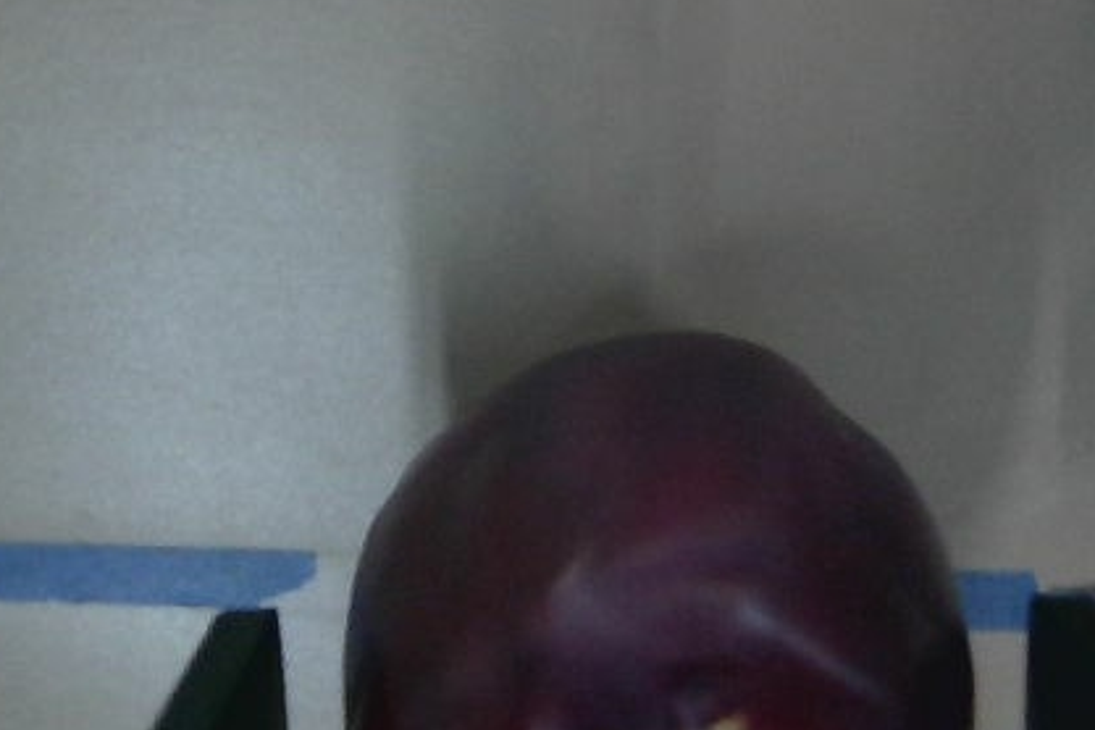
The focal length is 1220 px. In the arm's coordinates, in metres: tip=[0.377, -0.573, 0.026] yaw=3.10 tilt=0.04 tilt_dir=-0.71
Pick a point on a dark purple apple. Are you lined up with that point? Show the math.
Dark purple apple: pixel (652, 594)
Where the gripper would land: (640, 551)
Error right in the picture ≈ -0.001 m
Error up in the picture ≈ 0.024 m (measured parallel to the ground, though from here the point appears below the landing spot)
Picture right, in the arm's axes = (cos(yaw), sin(yaw)) = (cos(3.10), sin(3.10)) = (-0.999, 0.042)
Picture up, in the arm's axes = (-sin(yaw), cos(yaw)) = (-0.042, -0.999)
Move = error right × picture right + error up × picture up = -0.001 × (-0.999, 0.042) + 0.024 × (-0.042, -0.999) = (0.000, -0.024) m
New position = tip + move = (0.377, -0.573) + (0.000, -0.024) = (0.377, -0.597) m
Length of the move = √(0.000² + (-0.024)²) = 0.024 m
Lined up (within 0.02 m)? 0.024 ≥ 0.02, so no
